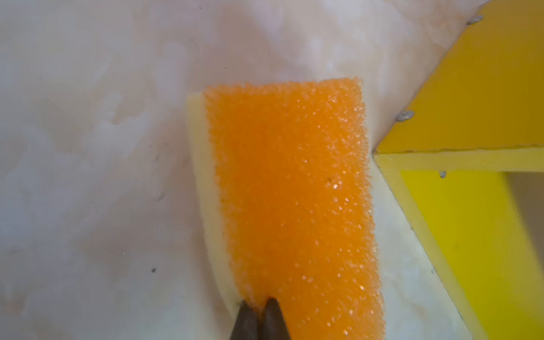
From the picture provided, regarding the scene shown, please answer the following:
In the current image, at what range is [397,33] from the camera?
19.8 cm

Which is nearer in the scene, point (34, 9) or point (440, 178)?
point (34, 9)

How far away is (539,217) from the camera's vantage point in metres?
0.284

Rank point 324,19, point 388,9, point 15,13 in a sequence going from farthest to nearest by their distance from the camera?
point 388,9, point 324,19, point 15,13

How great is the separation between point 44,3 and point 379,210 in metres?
0.190

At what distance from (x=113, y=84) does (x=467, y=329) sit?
0.954 feet

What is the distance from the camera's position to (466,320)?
9.18 inches

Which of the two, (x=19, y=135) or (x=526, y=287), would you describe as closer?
(x=19, y=135)

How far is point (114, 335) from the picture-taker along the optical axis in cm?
10.9

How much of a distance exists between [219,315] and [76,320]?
0.055m

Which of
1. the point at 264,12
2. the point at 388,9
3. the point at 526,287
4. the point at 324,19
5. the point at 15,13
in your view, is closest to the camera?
the point at 15,13

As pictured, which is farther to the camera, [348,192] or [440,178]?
[440,178]

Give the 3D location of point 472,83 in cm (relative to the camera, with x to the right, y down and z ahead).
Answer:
(11.9, -4.9, 17.4)

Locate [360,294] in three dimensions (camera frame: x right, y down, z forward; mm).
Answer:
(34, 45, 118)

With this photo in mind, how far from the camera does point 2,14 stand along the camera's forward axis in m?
0.089

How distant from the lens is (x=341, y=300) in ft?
0.373

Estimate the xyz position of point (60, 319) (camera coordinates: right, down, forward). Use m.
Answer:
(-0.074, 0.048, 0.100)

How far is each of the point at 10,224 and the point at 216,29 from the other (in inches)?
4.13

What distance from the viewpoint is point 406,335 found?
0.201m

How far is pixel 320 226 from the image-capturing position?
0.108 m

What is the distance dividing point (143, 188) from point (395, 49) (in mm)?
179

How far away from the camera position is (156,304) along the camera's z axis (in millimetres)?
117

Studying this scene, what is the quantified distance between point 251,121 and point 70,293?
8.6 cm
